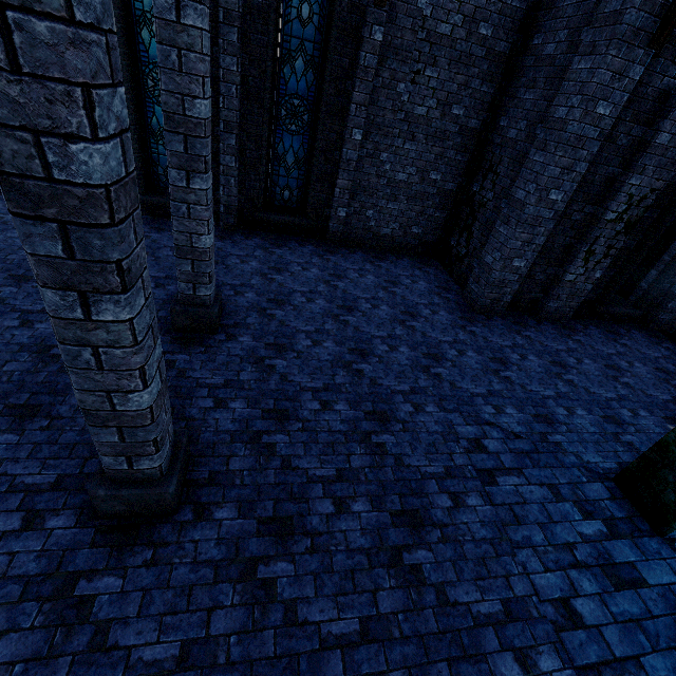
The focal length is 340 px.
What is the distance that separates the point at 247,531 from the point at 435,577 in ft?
6.54

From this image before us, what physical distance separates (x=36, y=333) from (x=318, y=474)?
15.4ft

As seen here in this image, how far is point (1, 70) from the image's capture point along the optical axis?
136 cm

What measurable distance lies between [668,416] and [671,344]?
13.5ft

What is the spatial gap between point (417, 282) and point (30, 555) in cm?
866

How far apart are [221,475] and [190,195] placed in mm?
3592

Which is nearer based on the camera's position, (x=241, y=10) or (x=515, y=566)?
(x=515, y=566)

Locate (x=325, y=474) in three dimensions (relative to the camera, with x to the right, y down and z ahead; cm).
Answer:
(-15, 168, 416)

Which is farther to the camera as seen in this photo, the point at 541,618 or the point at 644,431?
the point at 644,431

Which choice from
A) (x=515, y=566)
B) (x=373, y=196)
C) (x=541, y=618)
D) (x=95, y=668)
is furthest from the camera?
(x=373, y=196)

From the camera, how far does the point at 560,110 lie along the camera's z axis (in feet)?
20.8

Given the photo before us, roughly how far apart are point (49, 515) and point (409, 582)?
11.7ft

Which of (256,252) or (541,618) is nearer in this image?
(541,618)

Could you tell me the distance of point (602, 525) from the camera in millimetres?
4387

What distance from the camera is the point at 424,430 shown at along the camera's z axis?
505 cm

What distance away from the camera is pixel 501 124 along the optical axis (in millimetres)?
8398

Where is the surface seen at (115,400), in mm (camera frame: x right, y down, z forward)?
(-1637, 463, 2488)

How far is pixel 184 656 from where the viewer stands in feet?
8.77

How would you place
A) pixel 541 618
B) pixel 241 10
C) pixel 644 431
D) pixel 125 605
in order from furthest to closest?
pixel 241 10 > pixel 644 431 > pixel 541 618 > pixel 125 605

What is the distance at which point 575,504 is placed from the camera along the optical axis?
4582mm

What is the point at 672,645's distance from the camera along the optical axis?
3.43 meters

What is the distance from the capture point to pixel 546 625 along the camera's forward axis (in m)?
3.34

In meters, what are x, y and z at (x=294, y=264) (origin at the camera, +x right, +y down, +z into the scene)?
(-1.12, -1.87, 8.62)
